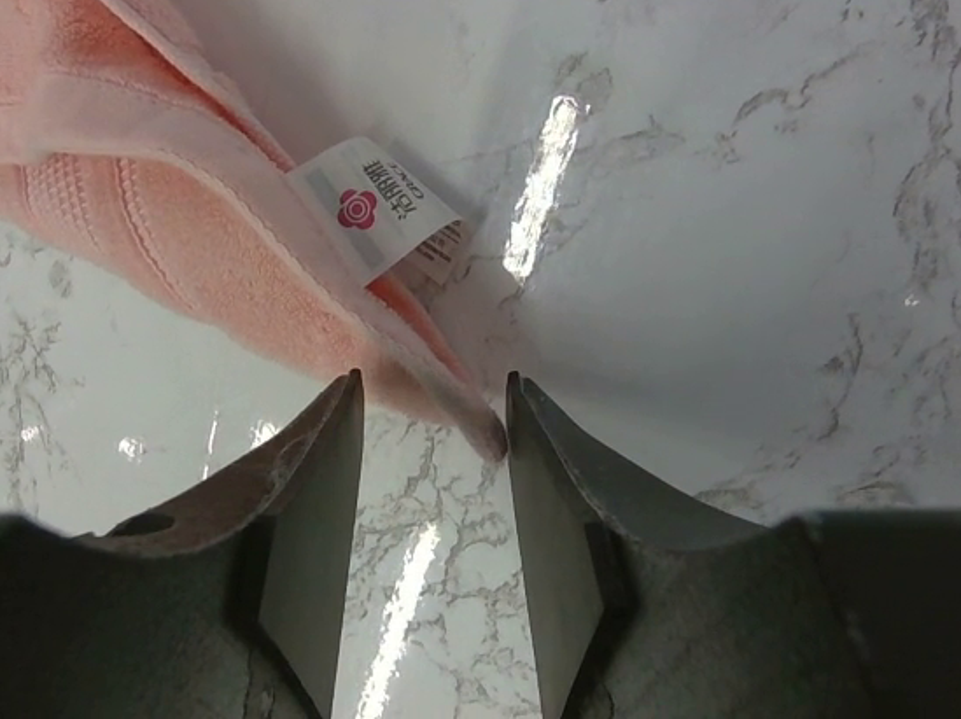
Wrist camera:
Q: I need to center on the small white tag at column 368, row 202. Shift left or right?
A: left
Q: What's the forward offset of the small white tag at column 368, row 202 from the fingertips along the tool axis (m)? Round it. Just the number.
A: 0.03
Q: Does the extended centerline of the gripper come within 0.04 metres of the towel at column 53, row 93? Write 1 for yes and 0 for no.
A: 0
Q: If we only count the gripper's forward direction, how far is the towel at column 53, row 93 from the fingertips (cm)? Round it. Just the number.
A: 6
